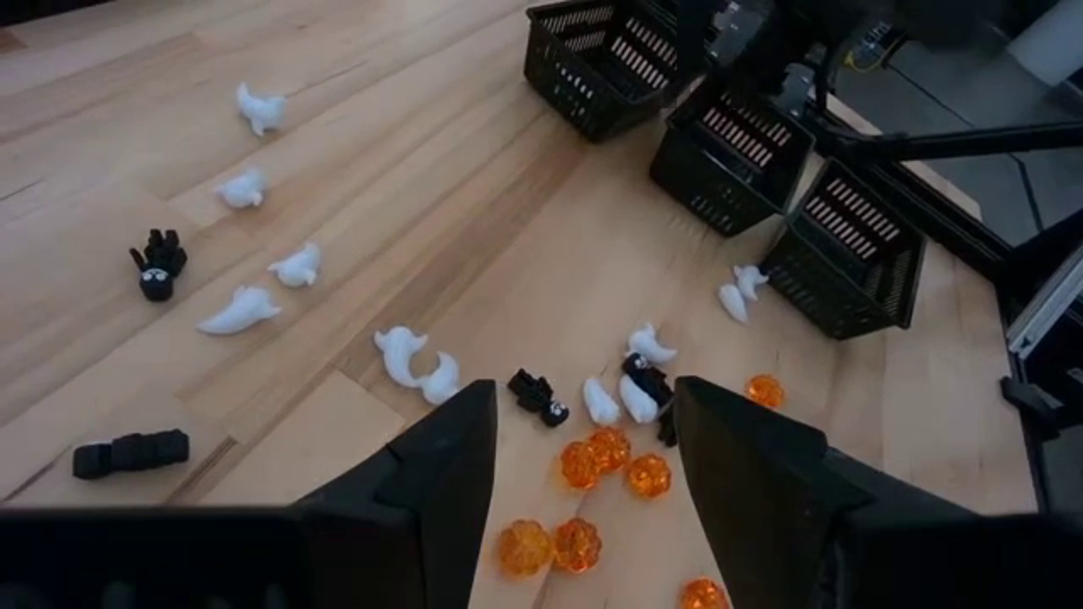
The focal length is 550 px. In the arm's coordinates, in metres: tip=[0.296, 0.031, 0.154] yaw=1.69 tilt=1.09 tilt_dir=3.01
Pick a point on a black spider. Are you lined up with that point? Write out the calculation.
Black spider: pixel (163, 259)
Spot straight below the gripper: (407, 581)
Error right in the picture ≈ -0.132 m
Error up in the picture ≈ 0.117 m
Picture right, in the arm's axes = (cos(yaw), sin(yaw)) = (cos(1.69), sin(1.69)) = (-0.119, 0.993)
Picture up, in the arm's axes = (-sin(yaw), cos(yaw)) = (-0.993, -0.119)
Move = error right * picture right + error up * picture up = -0.132 * (-0.119, 0.993) + 0.117 * (-0.993, -0.119) = (-0.100, -0.145) m
Target = tip + move = (0.296, 0.031) + (-0.100, -0.145) = (0.196, -0.114) m
Distance to move = sqrt((-0.100)^2 + (-0.145)^2) = 0.176 m
Lined up (within 0.02 m)? 0.176 >= 0.02, so no
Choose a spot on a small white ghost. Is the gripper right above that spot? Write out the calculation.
Small white ghost: pixel (249, 310)
Spot straight below the gripper: (407, 581)
Error right in the picture ≈ -0.092 m
Error up in the picture ≈ 0.102 m
Picture right, in the arm's axes = (cos(yaw), sin(yaw)) = (cos(1.69), sin(1.69)) = (-0.119, 0.993)
Picture up, in the arm's axes = (-sin(yaw), cos(yaw)) = (-0.993, -0.119)
Move = error right * picture right + error up * picture up = -0.092 * (-0.119, 0.993) + 0.102 * (-0.993, -0.119) = (-0.090, -0.103) m
Target = tip + move = (0.296, 0.031) + (-0.090, -0.103) = (0.206, -0.072) m
Distance to move = sqrt((-0.090)^2 + (-0.103)^2) = 0.137 m
Lined up (within 0.02 m)? 0.137 >= 0.02, so no
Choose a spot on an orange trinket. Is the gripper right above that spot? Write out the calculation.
Orange trinket: pixel (577, 540)
Spot straight below the gripper: (407, 581)
Error right in the picture ≈ 0.074 m
Error up in the picture ≈ 0.022 m
Picture right, in the arm's axes = (cos(yaw), sin(yaw)) = (cos(1.69), sin(1.69)) = (-0.119, 0.993)
Picture up, in the arm's axes = (-sin(yaw), cos(yaw)) = (-0.993, -0.119)
Move = error right * picture right + error up * picture up = 0.074 * (-0.119, 0.993) + 0.022 * (-0.993, -0.119) = (-0.031, 0.071) m
Target = tip + move = (0.296, 0.031) + (-0.031, 0.071) = (0.265, 0.102) m
Distance to move = sqrt((-0.031)^2 + 0.071^2) = 0.077 m
Lined up (within 0.02 m)? 0.077 >= 0.02, so no
